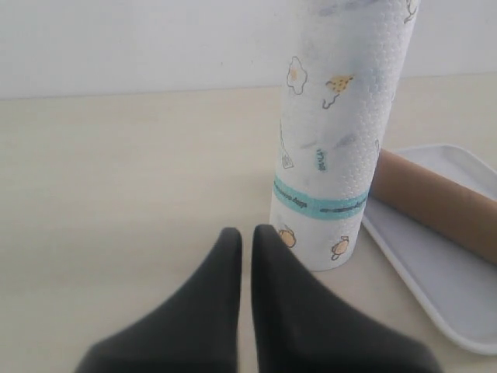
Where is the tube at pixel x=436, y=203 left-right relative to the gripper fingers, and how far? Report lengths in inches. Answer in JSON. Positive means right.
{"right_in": 6.9}
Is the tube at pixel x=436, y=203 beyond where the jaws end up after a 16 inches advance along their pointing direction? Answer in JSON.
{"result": false}
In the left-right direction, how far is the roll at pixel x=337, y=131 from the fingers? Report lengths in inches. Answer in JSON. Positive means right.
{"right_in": 2.4}
